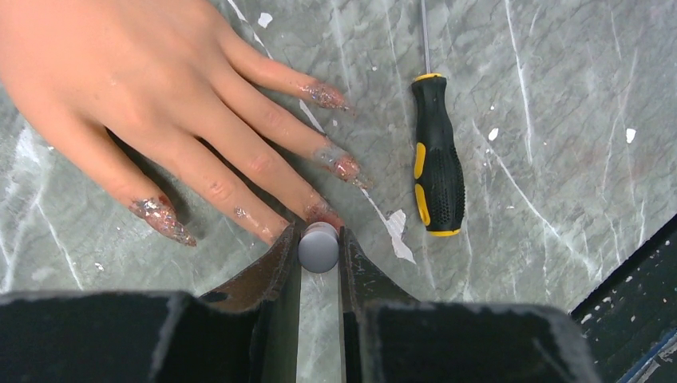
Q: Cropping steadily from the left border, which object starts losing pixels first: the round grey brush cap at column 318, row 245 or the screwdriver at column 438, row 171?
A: the round grey brush cap
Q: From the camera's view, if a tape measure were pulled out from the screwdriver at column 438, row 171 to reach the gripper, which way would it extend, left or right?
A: left
